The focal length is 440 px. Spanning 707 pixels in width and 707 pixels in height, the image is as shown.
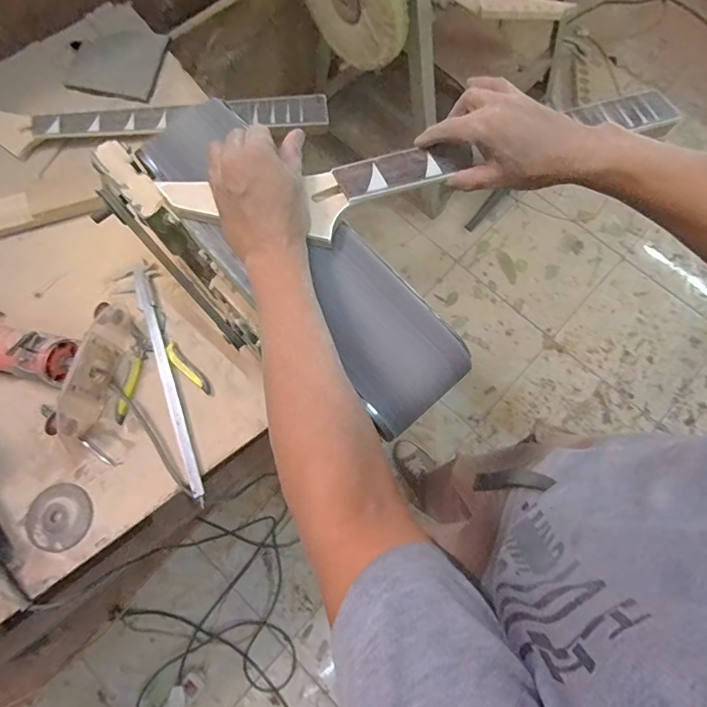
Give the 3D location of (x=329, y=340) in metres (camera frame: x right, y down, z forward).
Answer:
(-0.019, -0.010, 0.344)

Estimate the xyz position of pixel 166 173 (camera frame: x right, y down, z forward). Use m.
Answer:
(-0.194, -0.186, 0.454)

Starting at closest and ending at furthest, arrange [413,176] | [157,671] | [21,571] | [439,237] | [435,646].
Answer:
1. [435,646]
2. [413,176]
3. [21,571]
4. [157,671]
5. [439,237]

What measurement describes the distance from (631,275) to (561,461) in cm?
119.4

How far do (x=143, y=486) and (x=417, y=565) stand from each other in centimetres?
52.2

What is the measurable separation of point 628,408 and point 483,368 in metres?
0.444

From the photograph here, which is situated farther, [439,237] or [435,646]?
[439,237]

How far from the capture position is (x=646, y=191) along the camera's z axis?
14.64 inches

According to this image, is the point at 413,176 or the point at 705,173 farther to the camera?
the point at 413,176

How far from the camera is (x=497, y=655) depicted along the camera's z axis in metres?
0.197

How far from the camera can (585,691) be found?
0.193 meters

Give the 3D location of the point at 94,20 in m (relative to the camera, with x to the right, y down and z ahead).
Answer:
(-0.513, -0.659, 0.868)

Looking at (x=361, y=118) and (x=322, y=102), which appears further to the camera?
(x=361, y=118)

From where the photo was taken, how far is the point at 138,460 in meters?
0.636

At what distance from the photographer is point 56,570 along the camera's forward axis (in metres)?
0.585

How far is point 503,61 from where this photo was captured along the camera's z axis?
153.7 cm

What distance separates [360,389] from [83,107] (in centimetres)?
78.6

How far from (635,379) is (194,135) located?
1.404 m

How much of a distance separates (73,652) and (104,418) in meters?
0.921

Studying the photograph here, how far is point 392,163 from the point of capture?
451 mm

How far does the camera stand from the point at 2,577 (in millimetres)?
585

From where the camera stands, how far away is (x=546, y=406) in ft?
4.434

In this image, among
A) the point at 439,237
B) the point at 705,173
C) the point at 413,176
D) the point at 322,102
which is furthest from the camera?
the point at 439,237
